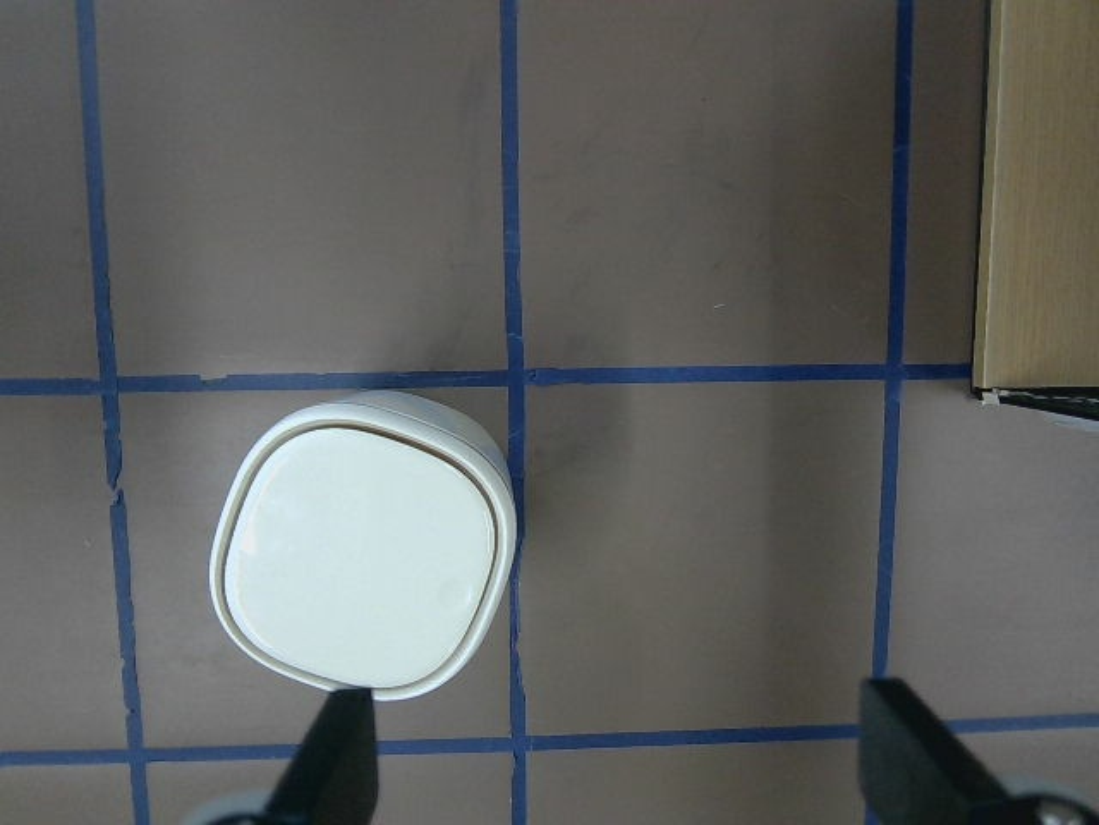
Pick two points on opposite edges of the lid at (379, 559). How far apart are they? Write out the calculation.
True size ≈ 12.9 cm
Edge pixels: (219, 528), (502, 583)
Size in pixels = √((502 - 219)² + (583 - 528)²) = 288 px
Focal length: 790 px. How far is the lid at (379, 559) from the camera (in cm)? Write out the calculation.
Depth = focal length · true size / size in pixels = 790 · 12.9 / 288 = 35.4 cm
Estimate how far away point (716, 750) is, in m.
0.526
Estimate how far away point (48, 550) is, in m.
0.487
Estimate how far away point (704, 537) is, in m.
0.507
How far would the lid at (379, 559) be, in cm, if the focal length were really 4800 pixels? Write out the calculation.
Depth = focal length · true size / size in pixels = 4800 · 12.9 / 288 = 215.0 cm
